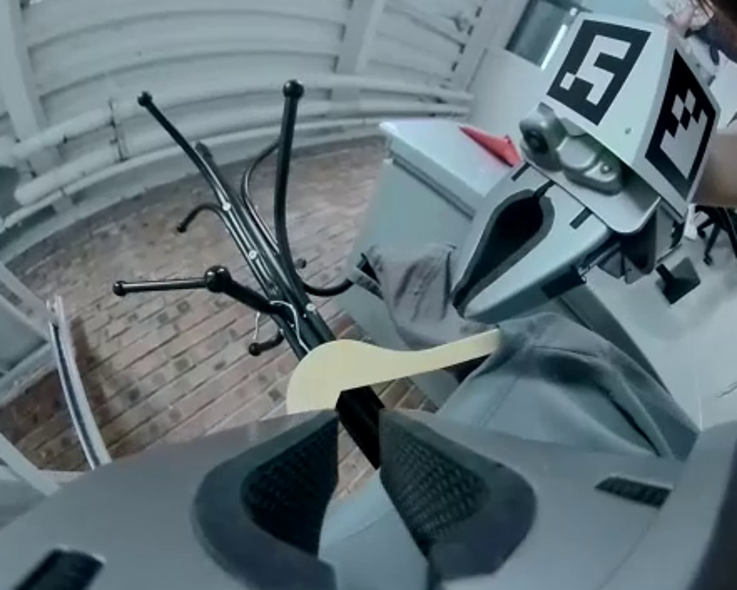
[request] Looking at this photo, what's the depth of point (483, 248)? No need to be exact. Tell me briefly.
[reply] The estimated depth of point (483, 248) from the camera is 0.17 m.
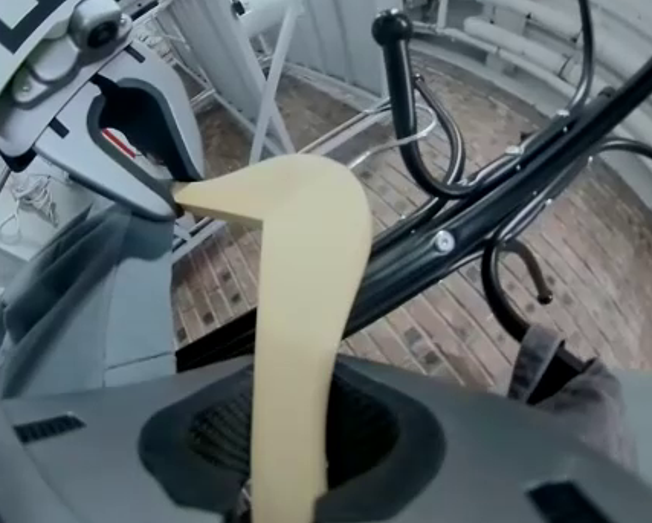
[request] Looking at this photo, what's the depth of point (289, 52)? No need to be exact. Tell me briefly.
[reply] The estimated depth of point (289, 52) from the camera is 0.94 m.
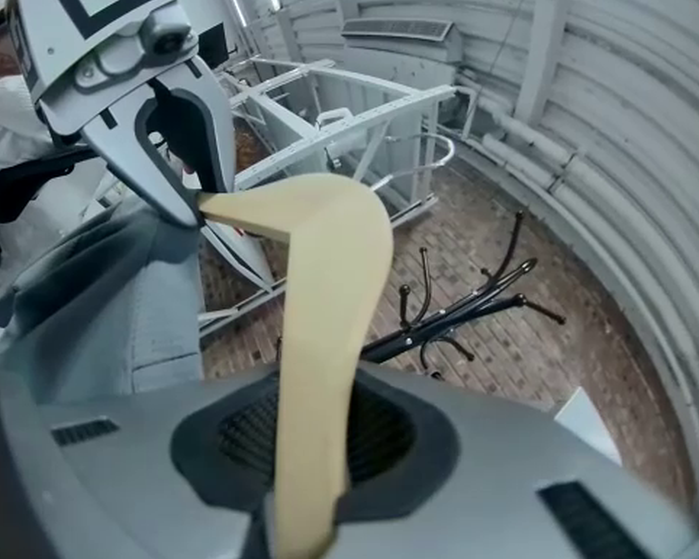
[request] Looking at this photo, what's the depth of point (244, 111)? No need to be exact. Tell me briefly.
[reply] The estimated depth of point (244, 111) from the camera is 1.02 m.
